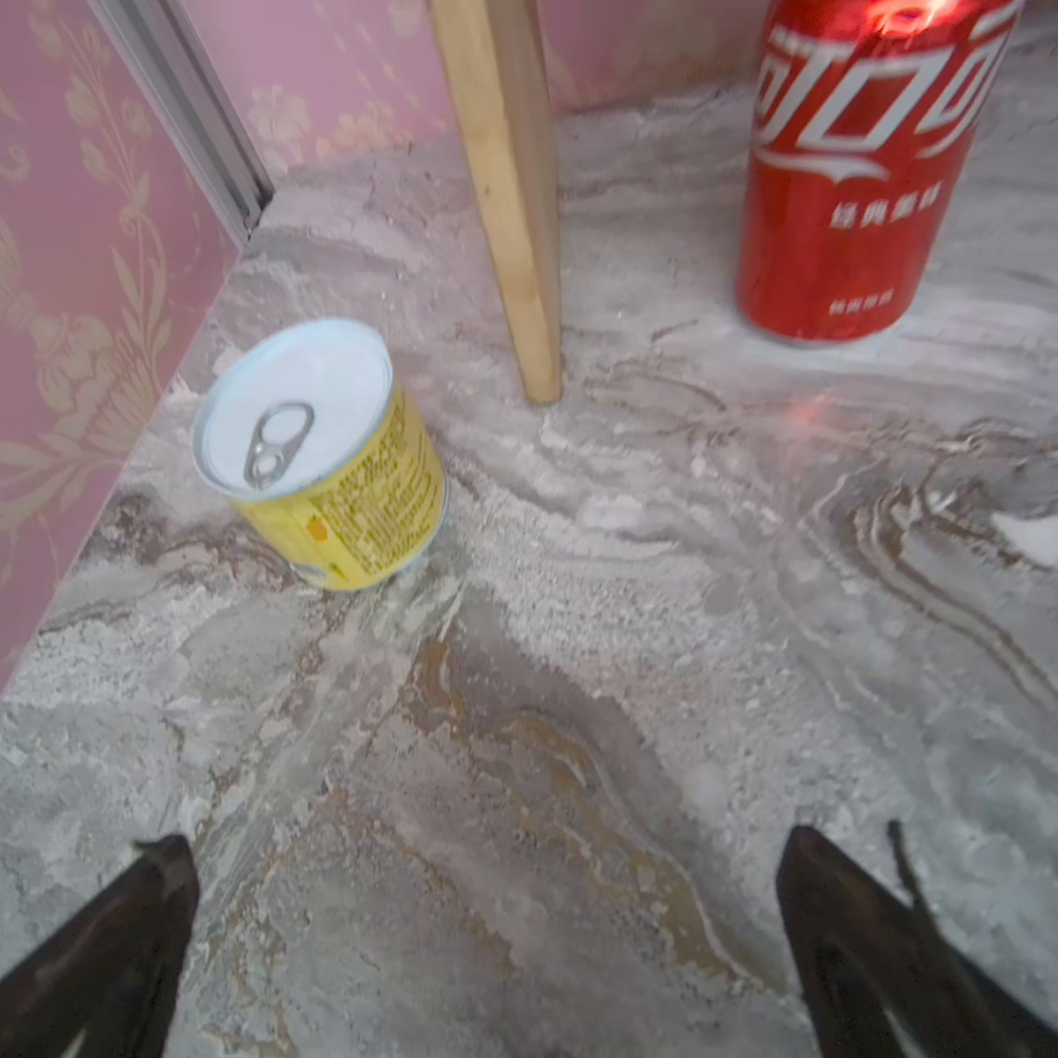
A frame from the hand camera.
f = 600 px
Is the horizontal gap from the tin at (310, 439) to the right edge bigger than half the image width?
yes
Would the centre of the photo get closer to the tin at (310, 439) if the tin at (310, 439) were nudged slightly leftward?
no
